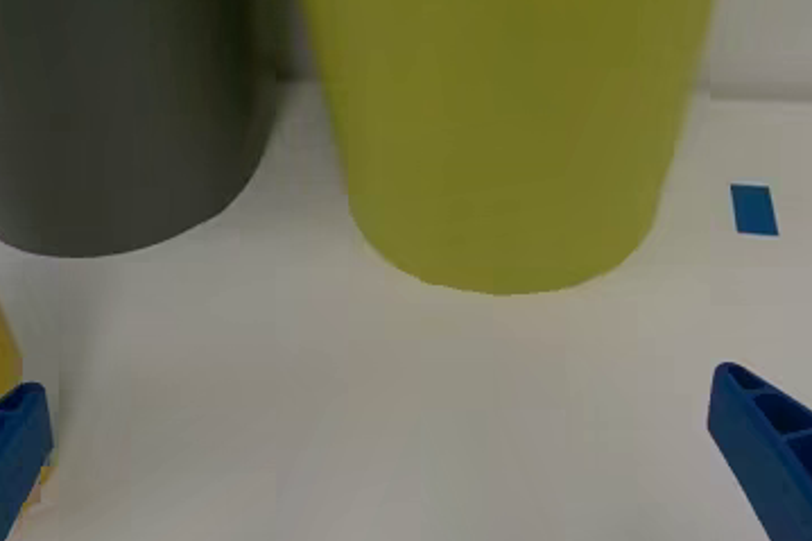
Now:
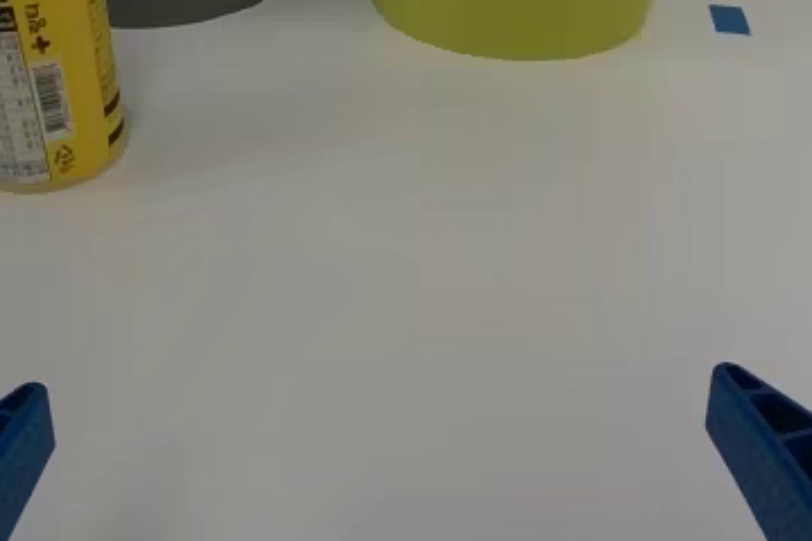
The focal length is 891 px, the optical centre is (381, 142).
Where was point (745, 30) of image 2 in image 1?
[770, 228]
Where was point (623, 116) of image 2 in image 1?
[618, 388]
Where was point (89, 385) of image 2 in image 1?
out of view
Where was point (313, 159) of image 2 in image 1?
[258, 476]
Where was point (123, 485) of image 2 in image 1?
out of view
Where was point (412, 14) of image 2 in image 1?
[386, 237]
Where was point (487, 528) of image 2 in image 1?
out of view
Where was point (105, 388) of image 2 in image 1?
out of view
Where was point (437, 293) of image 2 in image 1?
out of view
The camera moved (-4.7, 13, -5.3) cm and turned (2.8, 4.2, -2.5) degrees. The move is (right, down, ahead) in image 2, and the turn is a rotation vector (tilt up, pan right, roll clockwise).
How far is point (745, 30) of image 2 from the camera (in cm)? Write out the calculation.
Match in image 1: (770, 228)
Lens distortion: small
Without the rotation = (770, 228) rotated by (-2.8, -4.2, 2.5) degrees = (692, 284)
Disparity in y = 284 - 30 = 254 px
Pixels from centre = 284 - 142 = 142 px
Depth = (focal length * move down - pixels from centre * move ahead) / disparity = (891 * 13 - 142 * (-5.3)) / 254 = (11583 - (-752.6)) / 254 = 12335.6 / 254 = 48.6 cm
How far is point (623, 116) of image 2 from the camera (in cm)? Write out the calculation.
Match in image 1: (618, 388)
Lens distortion: small
Without the rotation = (618, 388) rotated by (-2.8, -4.2, 2.5) degrees = (540, 440)
Disparity in y = 440 - 116 = 324 px
Pixels from centre = 440 - 142 = 298 px
Depth = (focal length * move down - pixels from centre * move ahead) / disparity = (891 * 13 - 298 * (-5.3)) / 324 = (11583 - (-1579.4)) / 324 = 13162.4 / 324 = 40.6 cm
